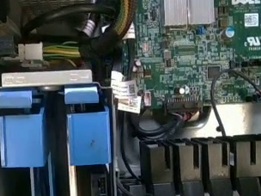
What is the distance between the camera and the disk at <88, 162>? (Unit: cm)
16.8

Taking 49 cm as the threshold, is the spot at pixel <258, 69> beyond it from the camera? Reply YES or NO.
NO

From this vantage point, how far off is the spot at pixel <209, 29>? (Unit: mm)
320

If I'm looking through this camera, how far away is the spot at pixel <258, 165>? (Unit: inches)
9.9

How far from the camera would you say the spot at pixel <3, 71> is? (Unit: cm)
19.4

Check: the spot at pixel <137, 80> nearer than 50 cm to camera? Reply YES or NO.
YES

